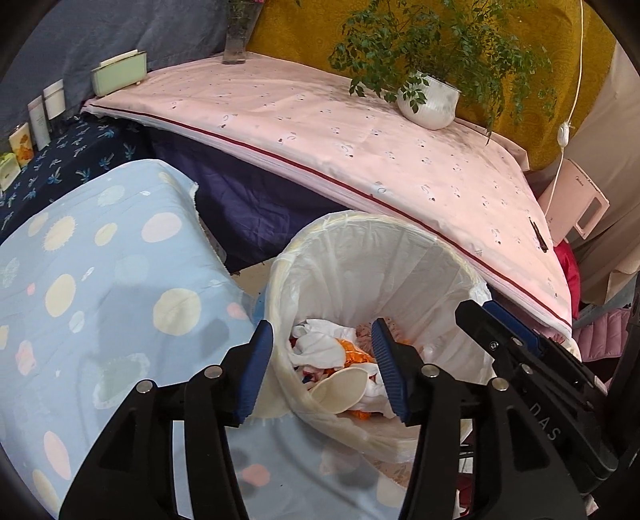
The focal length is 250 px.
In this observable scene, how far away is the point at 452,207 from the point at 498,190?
244mm

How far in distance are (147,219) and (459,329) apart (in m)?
0.393

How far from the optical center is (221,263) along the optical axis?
0.816 ft

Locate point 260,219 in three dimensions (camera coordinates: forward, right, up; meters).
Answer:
(0.643, -0.163, 0.108)

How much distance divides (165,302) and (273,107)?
38.9 centimetres

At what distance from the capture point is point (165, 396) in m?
0.065

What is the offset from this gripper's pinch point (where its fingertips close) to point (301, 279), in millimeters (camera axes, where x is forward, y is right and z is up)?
(142, -22, 13)

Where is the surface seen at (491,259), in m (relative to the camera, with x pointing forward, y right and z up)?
(0.262, 0.218, 0.001)

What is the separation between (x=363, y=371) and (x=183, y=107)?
513 millimetres

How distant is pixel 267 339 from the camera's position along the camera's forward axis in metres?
0.108

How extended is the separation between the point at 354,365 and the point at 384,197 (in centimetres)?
21.3

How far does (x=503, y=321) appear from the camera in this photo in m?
0.129

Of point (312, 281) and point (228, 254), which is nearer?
point (312, 281)

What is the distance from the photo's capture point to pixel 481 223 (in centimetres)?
30.0

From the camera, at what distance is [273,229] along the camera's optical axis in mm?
654

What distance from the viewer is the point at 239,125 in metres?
0.308

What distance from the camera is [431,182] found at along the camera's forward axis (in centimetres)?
33.4

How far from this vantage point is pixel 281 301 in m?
0.201

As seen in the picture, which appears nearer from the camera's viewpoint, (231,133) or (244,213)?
(231,133)

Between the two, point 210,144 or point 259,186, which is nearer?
point 210,144

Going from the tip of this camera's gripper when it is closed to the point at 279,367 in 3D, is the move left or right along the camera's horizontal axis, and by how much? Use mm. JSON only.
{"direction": "left", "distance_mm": 30}

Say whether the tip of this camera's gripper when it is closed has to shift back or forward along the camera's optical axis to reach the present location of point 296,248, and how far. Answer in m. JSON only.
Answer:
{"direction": "forward", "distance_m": 0.099}

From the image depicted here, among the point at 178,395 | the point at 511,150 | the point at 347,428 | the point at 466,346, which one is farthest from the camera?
the point at 511,150

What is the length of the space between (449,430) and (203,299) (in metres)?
0.199

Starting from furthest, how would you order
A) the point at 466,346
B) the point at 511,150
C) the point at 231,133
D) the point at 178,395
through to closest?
the point at 511,150, the point at 231,133, the point at 466,346, the point at 178,395

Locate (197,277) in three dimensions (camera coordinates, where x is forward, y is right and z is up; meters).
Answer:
(0.204, -0.113, -0.016)

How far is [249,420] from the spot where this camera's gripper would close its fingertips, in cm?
9.6
